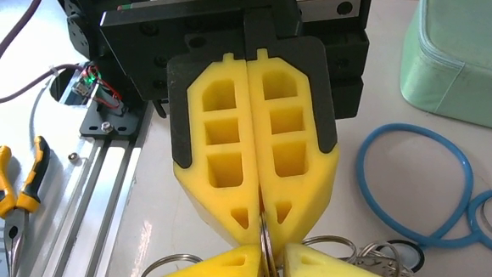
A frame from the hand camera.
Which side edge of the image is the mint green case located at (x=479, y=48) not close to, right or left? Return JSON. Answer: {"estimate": "left"}
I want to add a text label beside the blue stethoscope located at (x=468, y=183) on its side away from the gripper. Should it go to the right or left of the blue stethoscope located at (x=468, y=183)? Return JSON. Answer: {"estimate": "right"}
